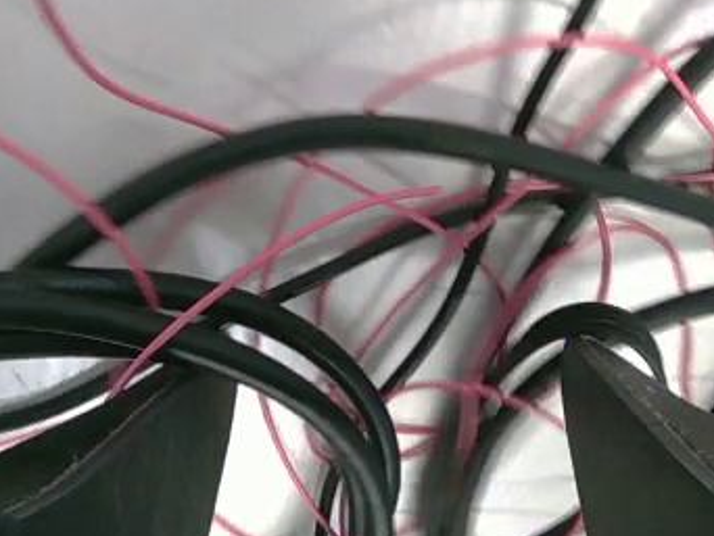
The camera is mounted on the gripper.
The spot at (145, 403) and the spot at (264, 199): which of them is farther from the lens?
spot at (264, 199)

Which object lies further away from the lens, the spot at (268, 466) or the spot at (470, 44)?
spot at (268, 466)

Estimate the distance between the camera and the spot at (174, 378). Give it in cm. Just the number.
12.2

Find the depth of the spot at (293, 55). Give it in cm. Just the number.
12.3

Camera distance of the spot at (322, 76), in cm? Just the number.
12.6

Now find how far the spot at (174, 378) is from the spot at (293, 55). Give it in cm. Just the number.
5.1

